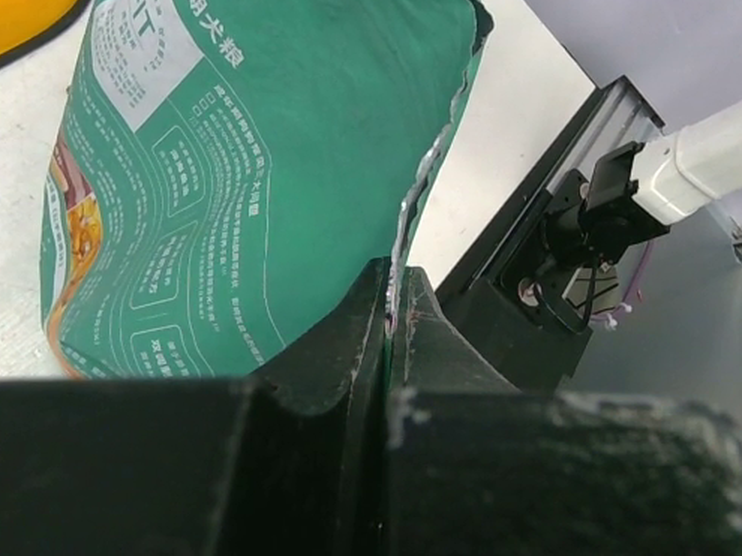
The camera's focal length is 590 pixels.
| sideways offset of the feeder from fingertips | 28.7 centimetres left |
| end effector tip to the bag near 279,56 distance | 7.5 centimetres |
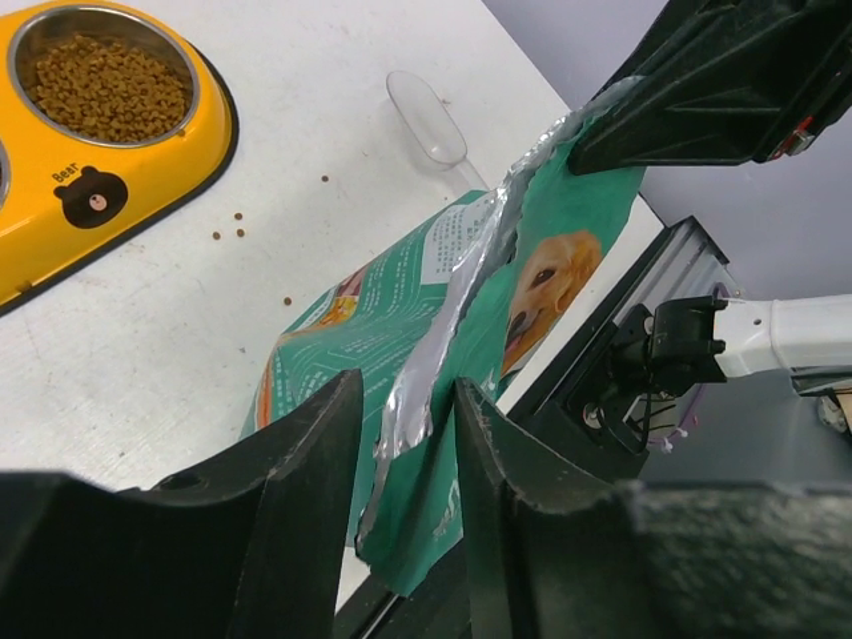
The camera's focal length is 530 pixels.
| sideways offset of the yellow double-bowl feeder from fingertips | 26.6 centimetres left |
| end effector tip to the pet food near 108,92 distance | 44.4 centimetres |
